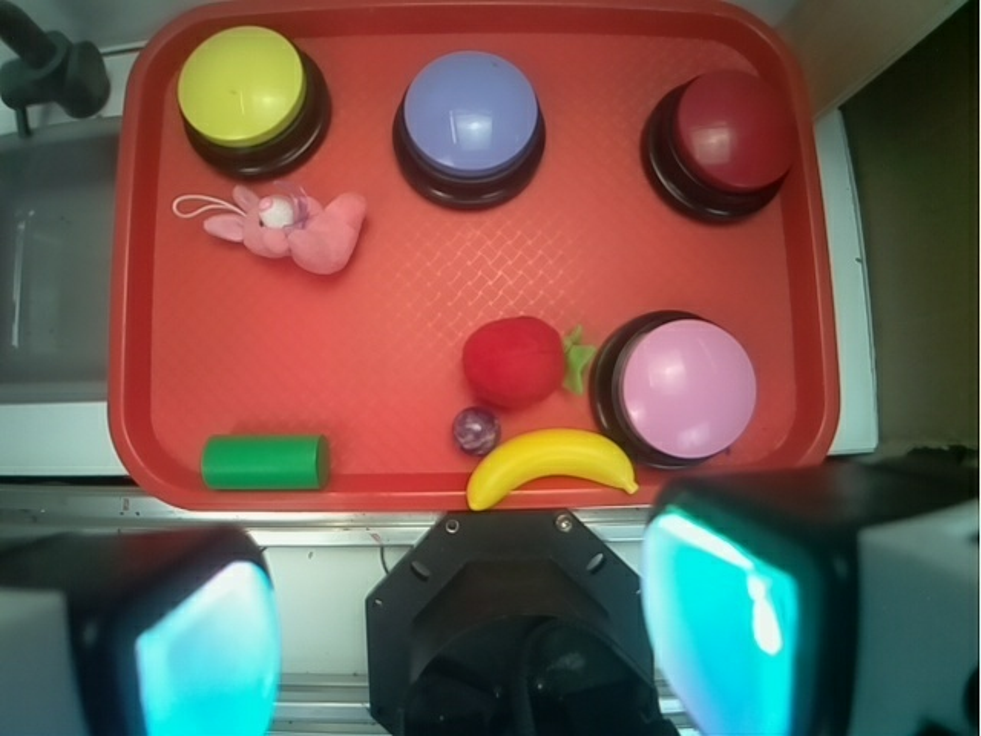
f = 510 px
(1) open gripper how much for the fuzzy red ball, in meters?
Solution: 0.051 metres
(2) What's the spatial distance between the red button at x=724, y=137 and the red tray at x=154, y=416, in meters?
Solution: 0.348 metres
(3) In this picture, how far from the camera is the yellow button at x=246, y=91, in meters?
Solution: 0.264 metres
